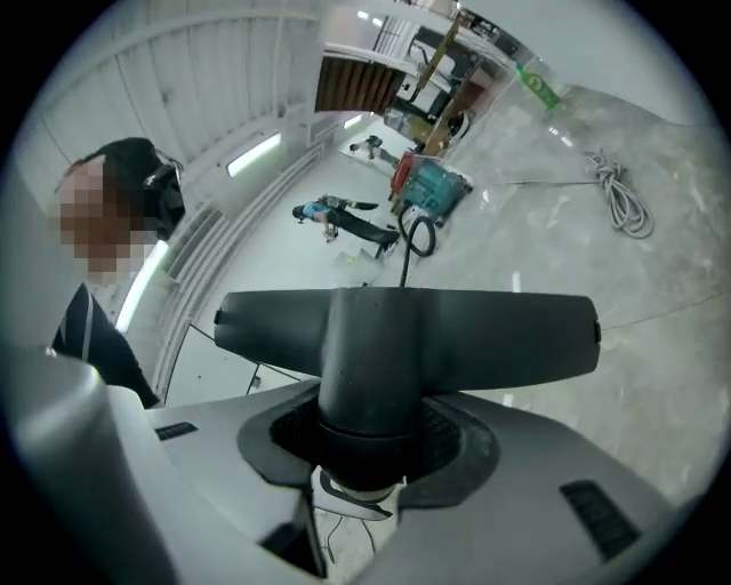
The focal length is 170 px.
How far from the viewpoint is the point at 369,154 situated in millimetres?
3856

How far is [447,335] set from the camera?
0.086 metres

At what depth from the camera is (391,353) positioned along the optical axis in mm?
78

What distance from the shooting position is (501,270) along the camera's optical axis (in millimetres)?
446

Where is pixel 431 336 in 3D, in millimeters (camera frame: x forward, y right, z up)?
(87, 32, -22)

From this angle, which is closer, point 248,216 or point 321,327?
point 321,327

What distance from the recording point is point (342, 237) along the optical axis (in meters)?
3.381

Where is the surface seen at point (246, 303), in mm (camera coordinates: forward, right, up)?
(106, -87, -6)

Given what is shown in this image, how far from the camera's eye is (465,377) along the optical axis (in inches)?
3.26

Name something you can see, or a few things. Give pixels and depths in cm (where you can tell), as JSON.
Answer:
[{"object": "teal machine", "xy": [427, 187], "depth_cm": 90.7}, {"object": "black T-shaped nozzle", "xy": [407, 331]}]

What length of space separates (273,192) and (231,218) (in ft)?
3.123

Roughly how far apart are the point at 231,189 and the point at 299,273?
190.1cm

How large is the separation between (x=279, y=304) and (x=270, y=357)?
0.036m

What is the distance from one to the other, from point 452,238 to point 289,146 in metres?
4.026

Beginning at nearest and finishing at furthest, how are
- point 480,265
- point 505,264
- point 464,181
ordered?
point 505,264 → point 480,265 → point 464,181

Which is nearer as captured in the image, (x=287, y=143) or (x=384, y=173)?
(x=287, y=143)

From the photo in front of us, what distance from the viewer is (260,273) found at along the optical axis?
2724 millimetres

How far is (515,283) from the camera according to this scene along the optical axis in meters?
0.380
